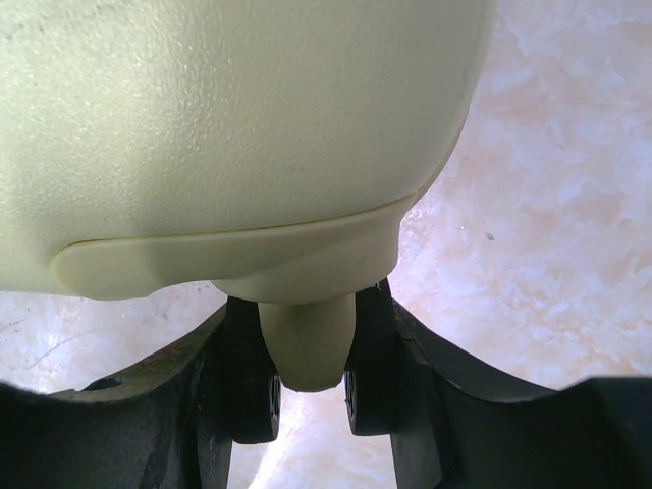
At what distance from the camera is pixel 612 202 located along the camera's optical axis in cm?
25.6

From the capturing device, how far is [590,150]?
249mm

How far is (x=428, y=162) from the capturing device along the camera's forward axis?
70mm

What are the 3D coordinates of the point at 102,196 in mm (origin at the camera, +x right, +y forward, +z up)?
(-34, 61, 8)

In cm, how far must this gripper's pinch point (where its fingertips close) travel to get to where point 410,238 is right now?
14.8

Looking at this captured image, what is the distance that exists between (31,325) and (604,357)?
465 mm

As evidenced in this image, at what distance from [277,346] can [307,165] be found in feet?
0.168

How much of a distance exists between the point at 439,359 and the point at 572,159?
22.5cm

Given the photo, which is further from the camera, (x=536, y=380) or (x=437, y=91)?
(x=536, y=380)

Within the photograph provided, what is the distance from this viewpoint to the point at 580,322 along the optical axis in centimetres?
28.3

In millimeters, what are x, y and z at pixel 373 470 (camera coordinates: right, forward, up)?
(41, 345, -194)

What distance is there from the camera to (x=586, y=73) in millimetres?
236

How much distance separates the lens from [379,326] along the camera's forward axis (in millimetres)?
105

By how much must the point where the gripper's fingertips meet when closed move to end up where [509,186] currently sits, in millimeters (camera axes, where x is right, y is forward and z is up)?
(125, 112, 60)

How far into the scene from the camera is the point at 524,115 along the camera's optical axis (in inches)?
9.74

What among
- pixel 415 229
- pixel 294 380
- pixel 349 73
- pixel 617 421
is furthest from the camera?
pixel 415 229

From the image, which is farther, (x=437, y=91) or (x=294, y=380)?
(x=294, y=380)

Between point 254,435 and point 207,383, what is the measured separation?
0.032m

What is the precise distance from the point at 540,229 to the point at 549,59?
10.6 cm

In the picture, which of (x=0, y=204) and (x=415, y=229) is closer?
(x=0, y=204)

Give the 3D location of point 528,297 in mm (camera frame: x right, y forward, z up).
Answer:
(144, 282, -36)

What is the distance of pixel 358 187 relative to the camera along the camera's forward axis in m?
0.068

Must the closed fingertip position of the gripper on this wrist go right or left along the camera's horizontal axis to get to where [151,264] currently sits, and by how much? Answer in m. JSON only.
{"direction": "left", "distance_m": 0.027}

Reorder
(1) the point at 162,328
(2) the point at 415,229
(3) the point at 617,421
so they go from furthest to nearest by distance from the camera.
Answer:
(1) the point at 162,328 > (2) the point at 415,229 > (3) the point at 617,421

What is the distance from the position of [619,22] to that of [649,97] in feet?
0.155

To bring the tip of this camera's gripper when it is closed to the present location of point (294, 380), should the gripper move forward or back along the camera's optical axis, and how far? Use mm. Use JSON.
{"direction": "back", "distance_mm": 48}

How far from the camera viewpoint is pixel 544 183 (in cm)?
25.8
